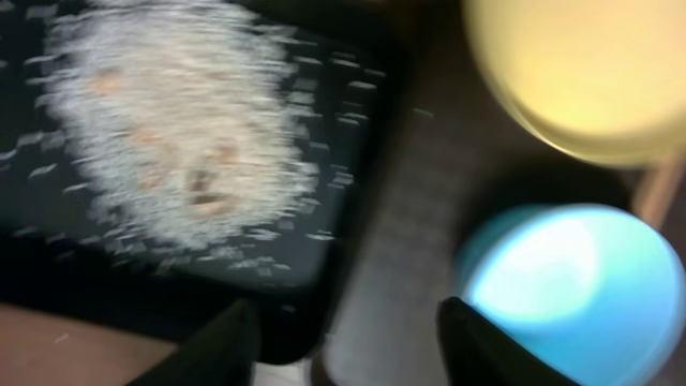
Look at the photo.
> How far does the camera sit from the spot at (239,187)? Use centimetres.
20.2
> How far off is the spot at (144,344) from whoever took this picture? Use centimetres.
22.6
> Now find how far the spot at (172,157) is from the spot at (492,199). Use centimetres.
19.2
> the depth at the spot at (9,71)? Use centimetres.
18.5
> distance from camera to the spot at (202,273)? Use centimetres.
21.6
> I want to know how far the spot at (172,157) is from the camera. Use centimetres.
19.7
